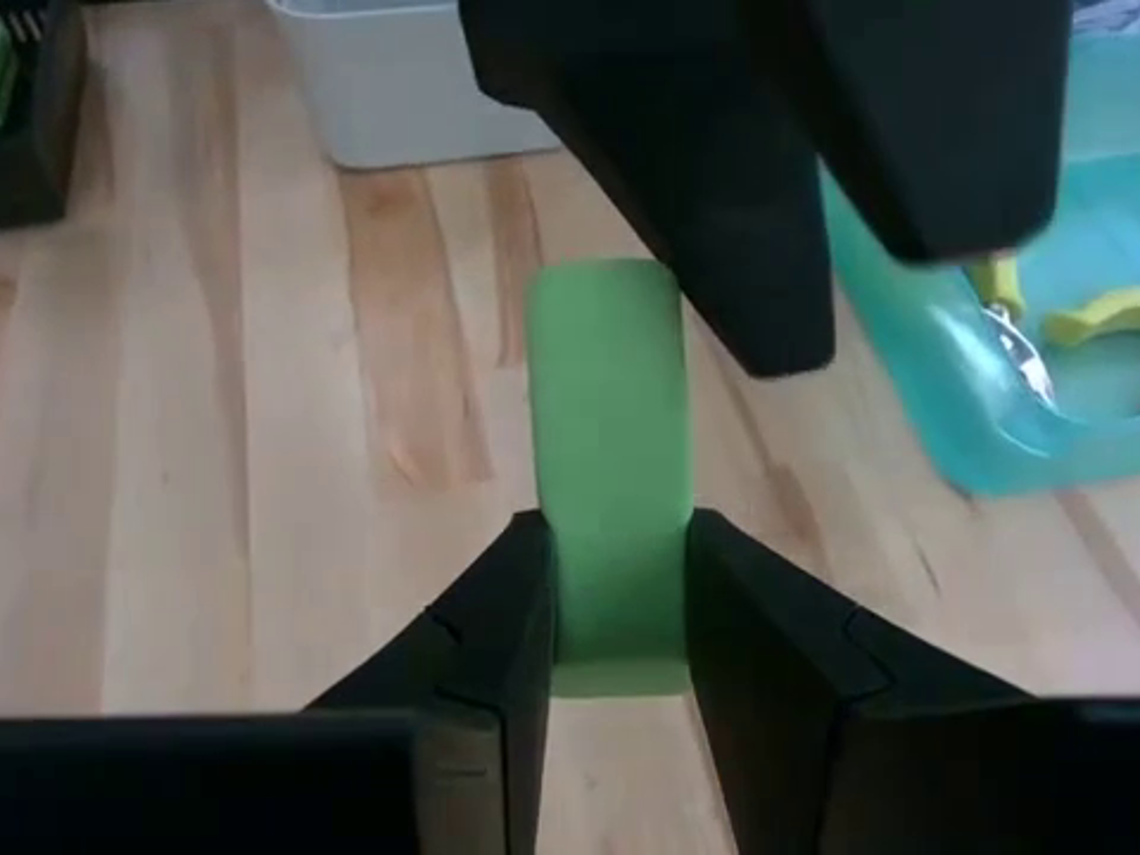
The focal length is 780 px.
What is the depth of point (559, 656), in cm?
10.1
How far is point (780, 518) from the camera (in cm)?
28.1
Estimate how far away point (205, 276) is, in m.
0.325
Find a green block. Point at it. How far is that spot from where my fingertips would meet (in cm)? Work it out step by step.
Where the fingertips would meet: pixel (630, 555), depth ≈ 10.9 cm
Green block: pixel (604, 305), depth ≈ 10.8 cm
Ahead = object depth − fingertip depth = 10.8 − 10.9 = -0.1 cm
Right of the fingertips ≈ -0.4 cm
Down from the fingertips ≈ -3.5 cm
Total distance = √(ahead² + right² + down²) = √((-0.1)² + (-0.4)² + (-3.5)²) = 3.5 cm
